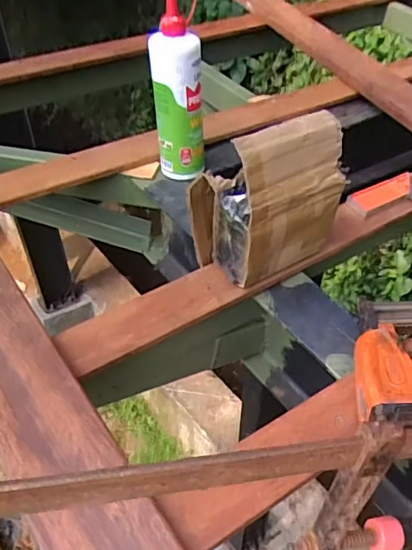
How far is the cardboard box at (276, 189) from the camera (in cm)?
57.3
